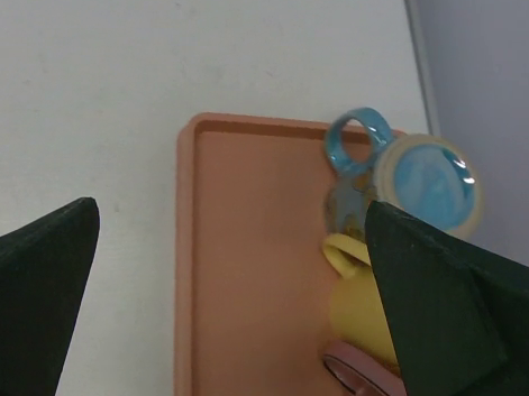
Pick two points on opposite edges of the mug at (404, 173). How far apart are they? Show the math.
Physical size ≈ 11.2 cm
Opposite edges: (337, 174), (476, 172)
Size in the image = √((476 - 337)² + (174 - 172)²) = 139 px
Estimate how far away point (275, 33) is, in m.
0.479
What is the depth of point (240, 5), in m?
0.480
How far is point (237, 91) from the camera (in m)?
0.448
